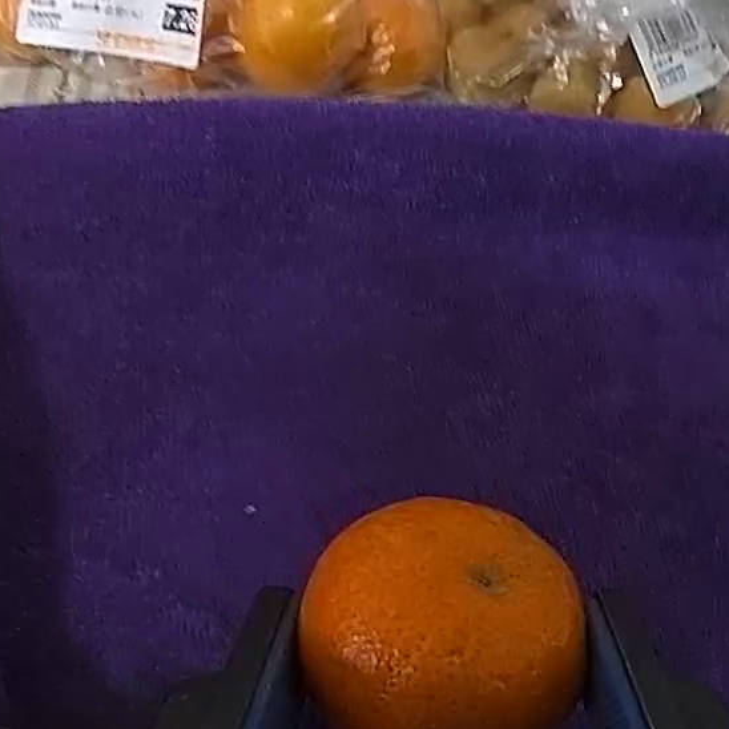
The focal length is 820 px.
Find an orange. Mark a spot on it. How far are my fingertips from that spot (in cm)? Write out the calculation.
Where the fingertips would meet: at (438, 616), depth ≈ 13.1 cm
Orange: at (444, 652), depth ≈ 9.9 cm
Ahead = object depth - fingertip depth = 9.9 - 13.1 = -3.2 cm
Right of the fingertips ≈ 0.1 cm
Down from the fingertips ≈ -0.4 cm
Distance = sqrt(ahead^2 + right^2 + down^2) = sqrt((-3.2)^2 + 0.1^2 + (-0.4)^2) = 3.2 cm
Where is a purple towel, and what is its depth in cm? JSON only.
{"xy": [120, 358], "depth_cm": 14.6}
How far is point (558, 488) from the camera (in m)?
0.160
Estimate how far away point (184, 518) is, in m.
0.138
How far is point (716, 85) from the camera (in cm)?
22.0
